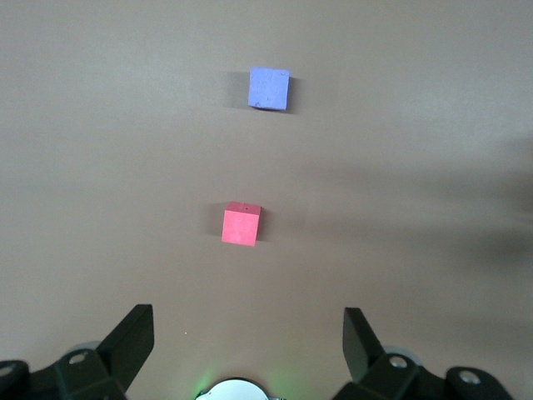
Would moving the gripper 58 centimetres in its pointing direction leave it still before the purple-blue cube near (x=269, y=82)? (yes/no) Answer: No
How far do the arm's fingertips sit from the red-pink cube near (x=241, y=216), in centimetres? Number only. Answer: 40.3
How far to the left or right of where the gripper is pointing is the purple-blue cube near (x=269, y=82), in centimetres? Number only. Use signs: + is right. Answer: 1.0
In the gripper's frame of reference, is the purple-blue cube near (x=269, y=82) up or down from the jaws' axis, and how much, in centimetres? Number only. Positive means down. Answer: -22.1
